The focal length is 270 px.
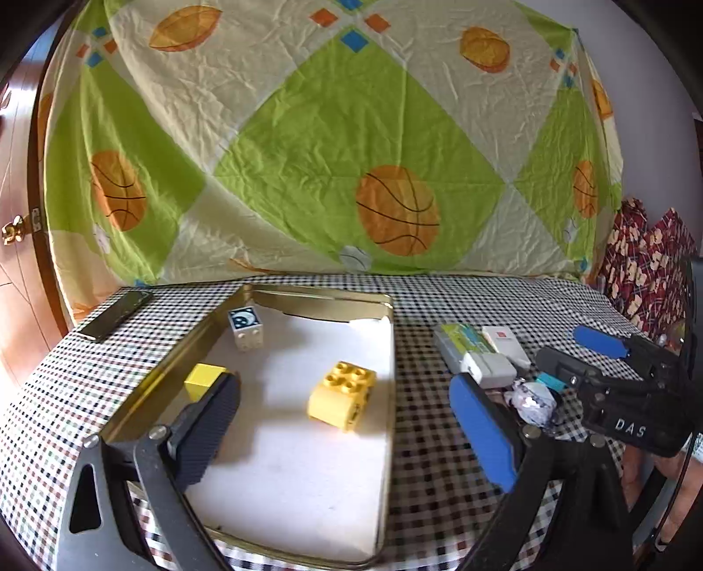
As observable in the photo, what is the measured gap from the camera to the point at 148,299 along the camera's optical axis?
1.289 ft

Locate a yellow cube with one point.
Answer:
[203, 380]

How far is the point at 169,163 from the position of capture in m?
0.34

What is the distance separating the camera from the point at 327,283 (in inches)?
18.33

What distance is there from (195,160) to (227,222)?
0.13 meters

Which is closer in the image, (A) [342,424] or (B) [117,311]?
(A) [342,424]

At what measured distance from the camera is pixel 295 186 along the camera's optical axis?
0.39 metres

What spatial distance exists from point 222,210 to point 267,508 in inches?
16.96

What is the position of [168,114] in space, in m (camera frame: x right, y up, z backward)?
(-0.290, 0.308, -0.294)

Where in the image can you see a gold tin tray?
[389,365]

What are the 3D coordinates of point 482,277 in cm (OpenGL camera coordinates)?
(30.0, 5.0, -52.7)

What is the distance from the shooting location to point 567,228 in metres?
0.48

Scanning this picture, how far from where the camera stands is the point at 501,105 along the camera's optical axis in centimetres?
35.2

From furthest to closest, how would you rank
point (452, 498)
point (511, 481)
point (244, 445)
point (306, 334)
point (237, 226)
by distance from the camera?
point (237, 226), point (306, 334), point (244, 445), point (452, 498), point (511, 481)

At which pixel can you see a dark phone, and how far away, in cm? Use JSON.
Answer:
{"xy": [117, 314], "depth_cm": 33.2}

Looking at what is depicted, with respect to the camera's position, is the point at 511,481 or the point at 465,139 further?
the point at 465,139

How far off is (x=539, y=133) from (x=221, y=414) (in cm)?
68.6

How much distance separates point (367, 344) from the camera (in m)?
0.31

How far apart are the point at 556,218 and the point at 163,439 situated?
738 mm

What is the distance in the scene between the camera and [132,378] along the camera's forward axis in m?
0.23

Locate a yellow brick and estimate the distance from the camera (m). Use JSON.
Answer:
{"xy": [342, 400], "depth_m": 0.186}
